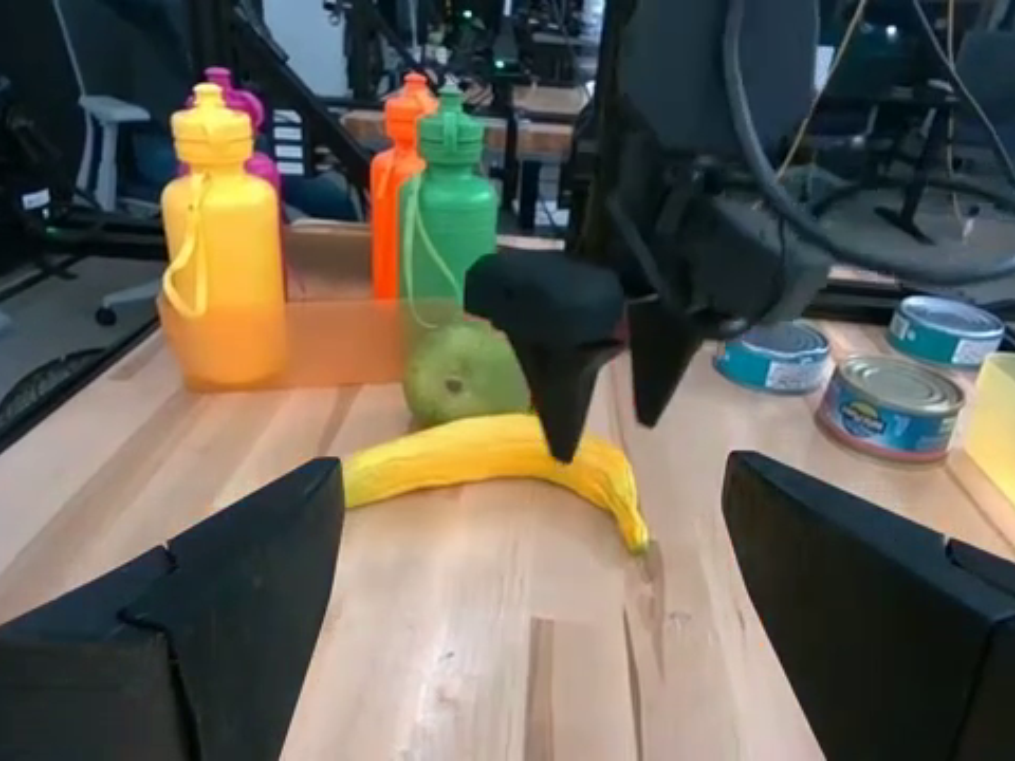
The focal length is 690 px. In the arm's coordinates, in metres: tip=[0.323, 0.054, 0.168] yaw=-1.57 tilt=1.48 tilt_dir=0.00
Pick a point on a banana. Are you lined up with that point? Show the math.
Banana: at (500, 459)
Where the gripper would land if it went straight down: below the picture
Gap right in the picture ≈ 0.000 m
Gap up in the picture ≈ 0.245 m
Picture right, in the arm's axes = (cos(yaw), sin(yaw)) = (cos(-1.57), sin(-1.57)) = (0.001, -1.000)
Picture up, in the arm's axes = (-sin(yaw), cos(yaw)) = (1.000, 0.001)
Move = gap right · picture right + gap up · picture up = 0.000 · (0.001, -1.000) + 0.245 · (1.000, 0.001) = (0.245, 0.000) m
Goal = tip + move = (0.323, 0.054) + (0.245, 0.000) = (0.568, 0.054) m
Distance to move = √(0.245² + 0.000²) = 0.245 m
Lined up (within 0.02 m)? 0.245 ≥ 0.02, so no
